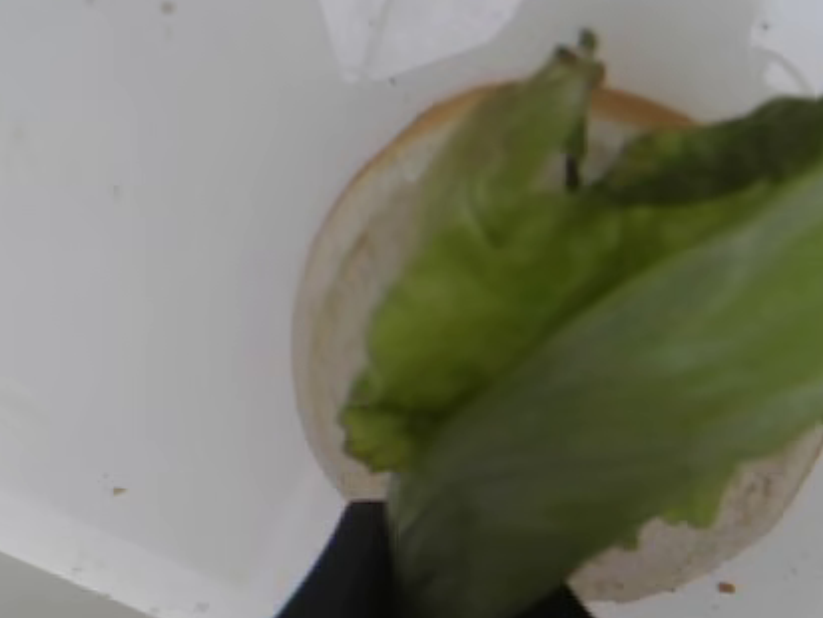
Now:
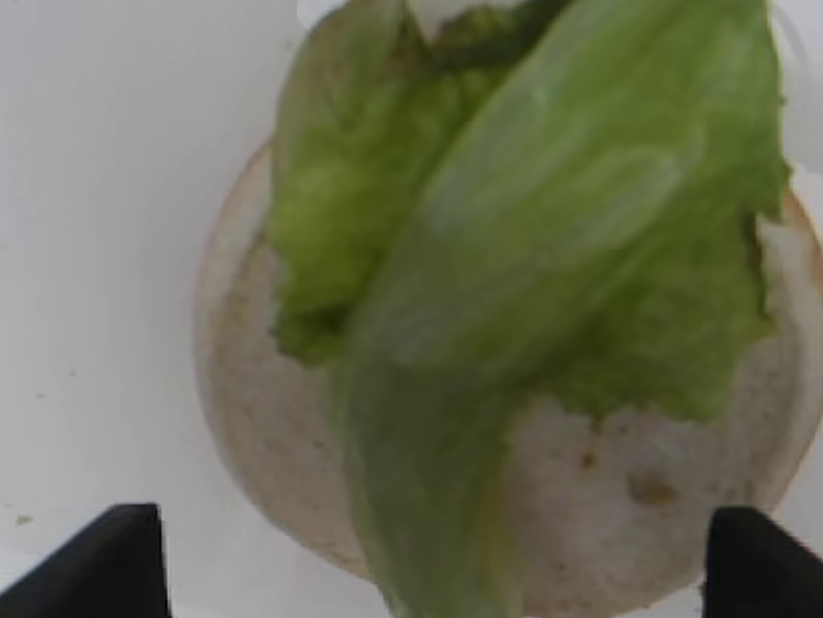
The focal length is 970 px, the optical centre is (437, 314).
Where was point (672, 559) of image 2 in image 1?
[697, 547]
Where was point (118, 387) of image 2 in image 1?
[217, 371]
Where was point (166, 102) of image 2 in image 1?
[288, 126]
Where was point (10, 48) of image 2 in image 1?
[162, 74]
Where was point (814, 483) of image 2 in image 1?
out of view
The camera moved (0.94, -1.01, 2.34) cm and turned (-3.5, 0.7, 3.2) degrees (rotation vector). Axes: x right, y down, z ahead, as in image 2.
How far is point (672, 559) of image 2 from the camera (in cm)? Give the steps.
In image 1: (697, 547)
Lens distortion: small
Without the rotation = (697, 547) rotated by (3.5, -0.7, -3.2) degrees = (692, 470)
Disparity in y = 470 − 559 = -89 px
Pixels from centre = 470 − 314 = 156 px
Depth = (focal length × move down − pixels from centre × move ahead) / disparity = (970 × (-1.01) − 156 × 2.34) / (-89) = (-979.7 − 365.04) / (-89) = -1344.74 / (-89) = 15.1 cm
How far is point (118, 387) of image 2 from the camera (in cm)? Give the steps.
In image 1: (217, 371)
Lens distortion: small
Without the rotation = (217, 371) rotated by (3.5, -0.7, -3.2) degrees = (207, 324)
Disparity in x = 207 − 118 = 89 px
Pixels from centre = 207 − 437 = -230 px
Depth = (focal length × move right − pixels from centre × move ahead) / disparity = (970 × 0.94 − (-230) × 2.34) / 89 = (911.8 − (-538.2)) / 89 = 1450 / 89 = 16.3 cm
